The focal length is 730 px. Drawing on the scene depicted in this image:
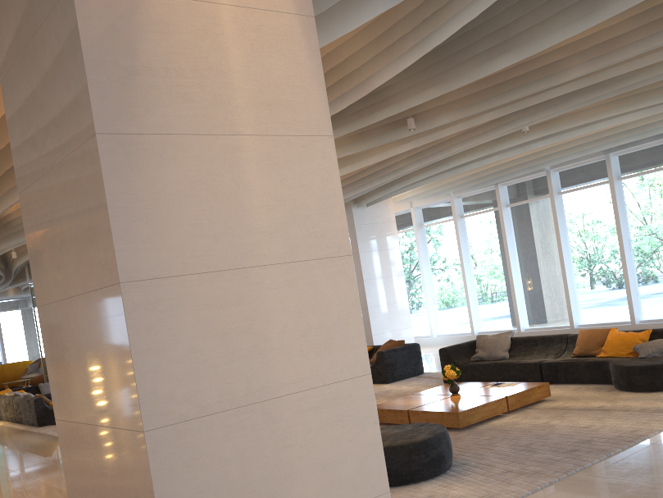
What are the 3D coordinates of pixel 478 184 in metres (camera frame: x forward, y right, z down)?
(16.37, 3.30, -1.45)

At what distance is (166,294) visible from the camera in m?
3.15

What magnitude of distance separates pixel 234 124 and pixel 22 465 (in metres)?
8.51

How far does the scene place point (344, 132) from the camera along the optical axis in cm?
857

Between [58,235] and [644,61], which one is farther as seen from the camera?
[644,61]

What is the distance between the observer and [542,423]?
739cm

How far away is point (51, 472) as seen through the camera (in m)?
9.21

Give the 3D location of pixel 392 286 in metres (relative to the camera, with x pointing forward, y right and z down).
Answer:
(16.71, 1.42, 0.87)

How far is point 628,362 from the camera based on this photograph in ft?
27.8

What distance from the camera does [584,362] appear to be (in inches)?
363

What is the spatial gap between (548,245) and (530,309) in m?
1.51

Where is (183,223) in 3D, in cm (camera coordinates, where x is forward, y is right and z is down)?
(324, -65, -11)

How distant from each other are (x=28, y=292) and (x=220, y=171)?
27039 millimetres

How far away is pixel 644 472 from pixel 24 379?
2236cm

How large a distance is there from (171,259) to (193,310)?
0.24 meters

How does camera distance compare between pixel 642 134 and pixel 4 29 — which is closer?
pixel 4 29

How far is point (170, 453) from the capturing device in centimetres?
304

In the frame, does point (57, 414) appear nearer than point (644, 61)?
Yes

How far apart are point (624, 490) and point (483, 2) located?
358cm

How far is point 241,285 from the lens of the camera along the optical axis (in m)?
3.37

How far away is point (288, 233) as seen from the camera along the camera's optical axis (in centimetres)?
357

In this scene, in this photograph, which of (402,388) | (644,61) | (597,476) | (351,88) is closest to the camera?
(597,476)

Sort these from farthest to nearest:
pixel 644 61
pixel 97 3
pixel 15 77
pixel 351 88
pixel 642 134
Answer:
pixel 642 134, pixel 644 61, pixel 351 88, pixel 15 77, pixel 97 3
